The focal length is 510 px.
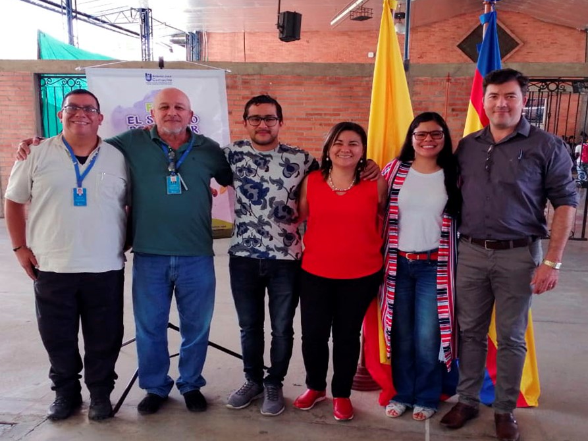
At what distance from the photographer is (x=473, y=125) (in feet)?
9.29

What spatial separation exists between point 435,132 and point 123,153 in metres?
1.47

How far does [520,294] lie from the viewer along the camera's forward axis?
229cm

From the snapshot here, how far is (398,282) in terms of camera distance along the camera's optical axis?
2479 millimetres

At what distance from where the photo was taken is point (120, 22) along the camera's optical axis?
18.0 m

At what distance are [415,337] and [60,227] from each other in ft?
5.77

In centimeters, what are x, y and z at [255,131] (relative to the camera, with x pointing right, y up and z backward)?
(-18, 42, -244)

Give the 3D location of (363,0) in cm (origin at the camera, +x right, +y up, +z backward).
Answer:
(157, 501, -1168)

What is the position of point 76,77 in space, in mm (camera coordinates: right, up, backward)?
(-3231, 2113, -7554)

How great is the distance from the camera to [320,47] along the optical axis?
718 inches

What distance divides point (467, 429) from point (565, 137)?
13054 millimetres

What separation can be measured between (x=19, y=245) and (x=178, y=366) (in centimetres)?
100

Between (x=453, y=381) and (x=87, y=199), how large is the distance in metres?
2.05

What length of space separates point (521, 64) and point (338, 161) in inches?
231

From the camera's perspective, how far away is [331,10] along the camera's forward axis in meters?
15.0

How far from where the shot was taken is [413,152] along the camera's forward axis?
2.48 m

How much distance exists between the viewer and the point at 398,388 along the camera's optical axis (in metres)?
2.67

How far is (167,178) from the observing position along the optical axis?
95.3 inches
